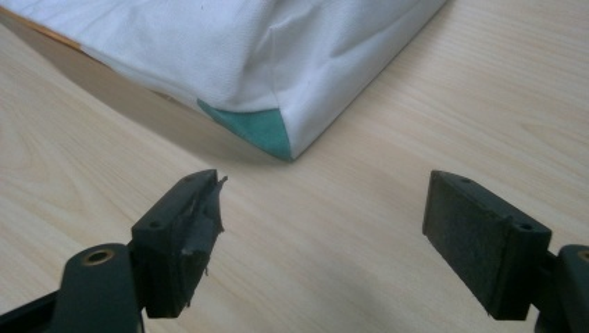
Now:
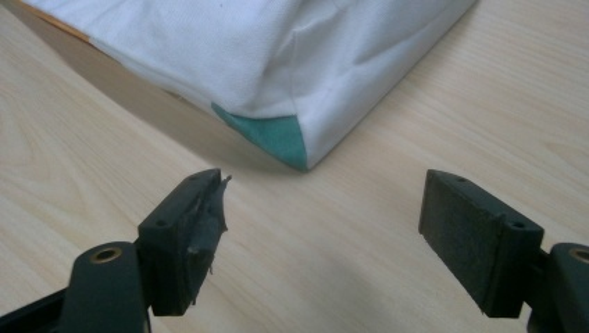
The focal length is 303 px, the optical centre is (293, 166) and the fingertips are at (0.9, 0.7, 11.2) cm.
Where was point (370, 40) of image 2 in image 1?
[345, 34]
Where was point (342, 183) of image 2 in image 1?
[328, 172]
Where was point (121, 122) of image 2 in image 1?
[115, 124]
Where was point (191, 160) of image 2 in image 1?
[182, 156]
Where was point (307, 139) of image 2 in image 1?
[290, 130]
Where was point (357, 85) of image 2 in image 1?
[335, 76]
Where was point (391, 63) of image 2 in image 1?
[367, 54]
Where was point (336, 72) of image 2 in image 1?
[314, 65]
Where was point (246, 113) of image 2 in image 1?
[230, 107]
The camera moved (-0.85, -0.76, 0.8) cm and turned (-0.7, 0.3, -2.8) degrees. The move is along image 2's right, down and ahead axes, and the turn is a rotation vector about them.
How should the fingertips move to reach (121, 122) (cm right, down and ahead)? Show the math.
Same point in image 1: (115, 124)
Lens distortion: small
Without the rotation = (115, 124) rotated by (0.7, -0.3, 2.8) degrees = (115, 111)
Shift in y = 111 - 122 = -11 px
Pixels from centre = 111 - 166 = -55 px
Depth = (focal length × move down - pixels from centre × move ahead) / shift = (303 × (-0.76) - (-55) × 0.8) / (-11) = (-230.28 - (-44)) / (-11) = -186.28 / (-11) = 16.9 cm
Right of the camera = (x - centre x) × depth / focal length = (121 - 293) × 16.9 / 303 = -9.6 cm
Down from the camera = (y - centre y) × depth / focal length = (122 - 166) × 16.9 / 303 = -2.5 cm
Offset = (right, down, depth) - fingertips = (-9.6, -2.5, 16.9) - (0.9, 0.7, 11.2) = (-10.5, -3.2, 5.7) cm
Would closing now pinch that exact spot? no
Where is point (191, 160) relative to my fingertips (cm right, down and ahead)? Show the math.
Same point in image 1: (182, 156)
Lens distortion: small
Without the rotation = (182, 156) rotated by (0.7, -0.3, 2.8) degrees = (181, 147)
Shift in y = 147 - 160 = -13 px
Pixels from centre = 147 - 166 = -19 px
Depth = (focal length × move down - pixels from centre × move ahead) / shift = (303 × (-0.76) - (-19) × 0.8) / (-13) = (-230.28 - (-15.2)) / (-13) = -215.08 / (-13) = 16.5 cm
Right of the camera = (x - centre x) × depth / focal length = (191 - 293) × 16.5 / 303 = -5.6 cm
Down from the camera = (y - centre y) × depth / focal length = (160 - 166) × 16.5 / 303 = -0.3 cm
Offset = (right, down, depth) - fingertips = (-5.6, -0.3, 16.5) - (0.9, 0.7, 11.2) = (-6.5, -1.0, 5.3) cm
Would closing now pinch that exact spot? no
